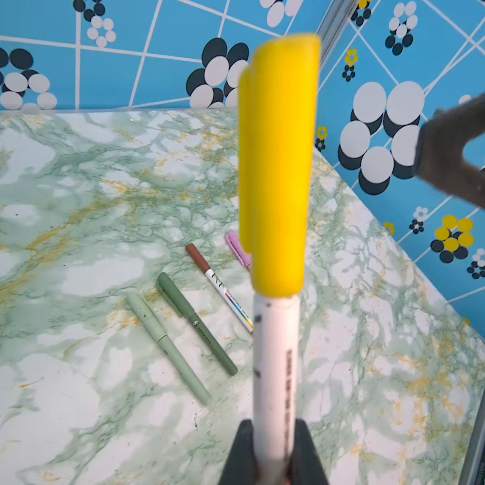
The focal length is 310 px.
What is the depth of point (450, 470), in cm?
42.3
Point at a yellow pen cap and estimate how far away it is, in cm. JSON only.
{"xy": [281, 107], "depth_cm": 5.1}
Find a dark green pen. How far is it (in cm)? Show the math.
Location: (166, 286)
Opposite edges: (158, 276), (235, 374)
Size in pixels = √((235 - 158)² + (374 - 276)²) = 125 px
Real size ≈ 13.6 cm
Distance from the camera = focal length × real size / size in pixels = 310 × 13.6 / 125 = 33.7 cm
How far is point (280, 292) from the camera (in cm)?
6.1
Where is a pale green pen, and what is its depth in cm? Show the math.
Location: (139, 305)
Opposite edges: (130, 293), (207, 402)
Size in pixels = √((207 - 130)² + (402 - 293)²) = 133 px
Real size ≈ 13.6 cm
Distance from the camera = focal length × real size / size in pixels = 310 × 13.6 / 133 = 31.7 cm
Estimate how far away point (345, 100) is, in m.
0.734
